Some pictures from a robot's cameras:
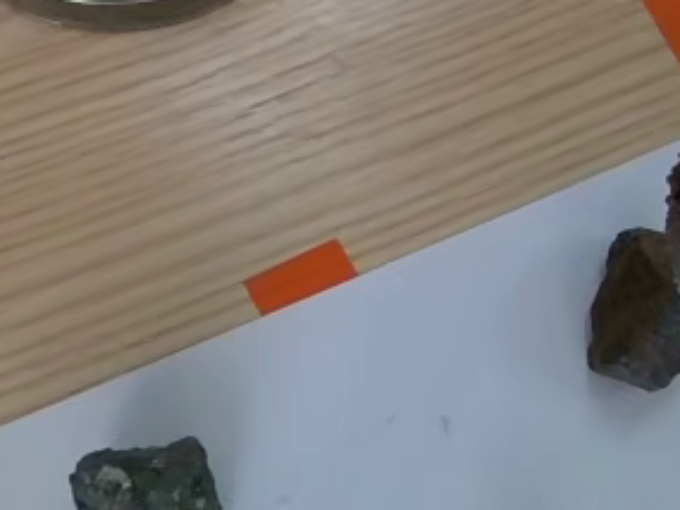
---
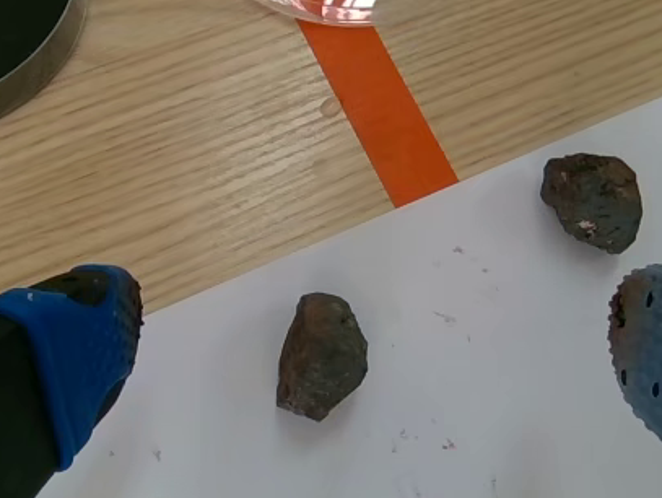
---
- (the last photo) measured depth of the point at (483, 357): 6.2 inches
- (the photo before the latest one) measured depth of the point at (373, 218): 7.1 inches
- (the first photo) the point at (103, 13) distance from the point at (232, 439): 3.3 inches
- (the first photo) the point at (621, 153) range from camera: 7.5 inches
